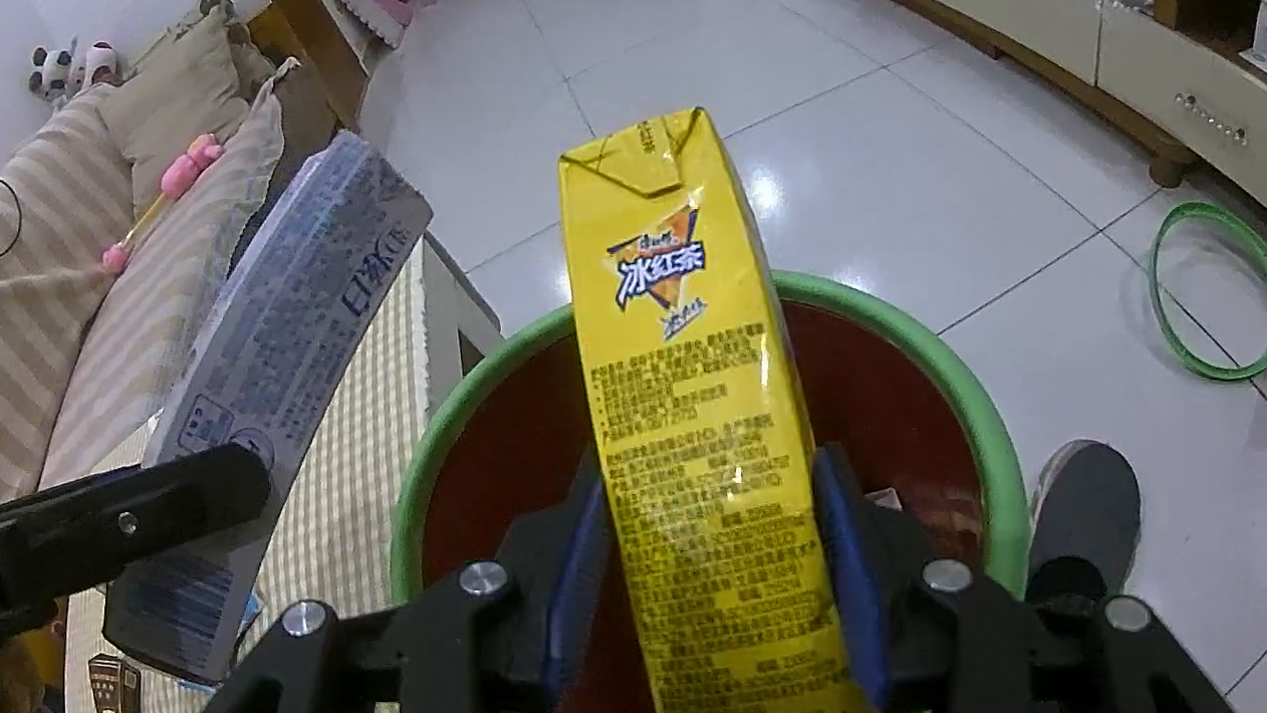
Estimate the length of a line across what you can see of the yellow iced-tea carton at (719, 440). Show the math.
Physical size ~ 3.8 cm
Endpoints: (602, 469), (806, 420)
Apparent size = sqrt((806 - 602)**2 + (469 - 420)**2) = 210 px
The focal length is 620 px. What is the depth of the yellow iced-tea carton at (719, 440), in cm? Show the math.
Depth = focal length * physical size / apparent size = 620 * 3.8 / 210 = 11.2 cm
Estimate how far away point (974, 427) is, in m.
0.19
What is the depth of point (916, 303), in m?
0.81
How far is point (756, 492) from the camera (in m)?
0.10
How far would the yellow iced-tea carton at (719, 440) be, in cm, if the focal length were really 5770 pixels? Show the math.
Depth = focal length * physical size / apparent size = 5770 * 3.8 / 210 = 104.4 cm
